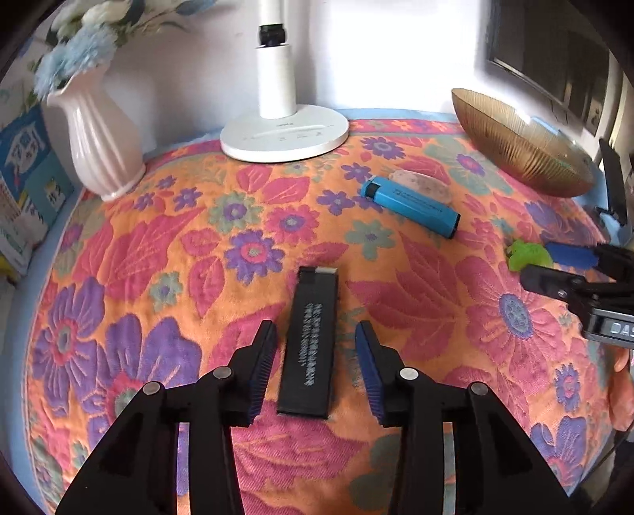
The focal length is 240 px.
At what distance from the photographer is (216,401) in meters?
0.061

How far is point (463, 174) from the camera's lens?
0.222 m

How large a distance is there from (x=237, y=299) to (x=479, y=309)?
0.501 ft

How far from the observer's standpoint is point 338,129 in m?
0.245

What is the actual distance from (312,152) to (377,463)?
0.825ft

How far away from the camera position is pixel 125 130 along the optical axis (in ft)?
0.594

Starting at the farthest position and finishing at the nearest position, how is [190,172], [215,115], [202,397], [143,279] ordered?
[215,115] > [190,172] > [143,279] > [202,397]

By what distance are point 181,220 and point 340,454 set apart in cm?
19.9

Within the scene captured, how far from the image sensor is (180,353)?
0.116 meters

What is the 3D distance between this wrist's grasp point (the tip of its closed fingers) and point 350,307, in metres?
0.024

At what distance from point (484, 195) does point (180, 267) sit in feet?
0.935

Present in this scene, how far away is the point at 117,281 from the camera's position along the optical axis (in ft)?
0.465

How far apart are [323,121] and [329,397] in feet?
0.939

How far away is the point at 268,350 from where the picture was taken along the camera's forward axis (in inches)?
4.06

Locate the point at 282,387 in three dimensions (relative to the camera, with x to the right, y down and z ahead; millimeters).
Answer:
(-15, 56, 101)

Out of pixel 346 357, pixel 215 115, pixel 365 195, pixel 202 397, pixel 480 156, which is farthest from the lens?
pixel 215 115

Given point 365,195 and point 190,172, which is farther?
point 190,172

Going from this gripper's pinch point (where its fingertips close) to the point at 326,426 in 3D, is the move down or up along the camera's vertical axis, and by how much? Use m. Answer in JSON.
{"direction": "down", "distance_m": 0.041}

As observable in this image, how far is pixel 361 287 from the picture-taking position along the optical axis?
14.2 cm

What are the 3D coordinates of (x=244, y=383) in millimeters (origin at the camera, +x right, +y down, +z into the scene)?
(-24, 40, 73)

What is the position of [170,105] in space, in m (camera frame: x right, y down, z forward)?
(-0.223, -0.247, 0.268)

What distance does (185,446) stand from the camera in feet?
0.280

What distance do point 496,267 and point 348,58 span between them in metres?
0.373

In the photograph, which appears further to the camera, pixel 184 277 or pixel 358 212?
pixel 358 212

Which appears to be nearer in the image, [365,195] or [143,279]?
[143,279]

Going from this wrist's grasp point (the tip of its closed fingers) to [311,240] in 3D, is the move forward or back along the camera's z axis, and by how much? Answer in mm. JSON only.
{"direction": "forward", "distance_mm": 34}

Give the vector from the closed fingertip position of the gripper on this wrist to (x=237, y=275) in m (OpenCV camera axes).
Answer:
(-0.048, -0.028, 0.018)
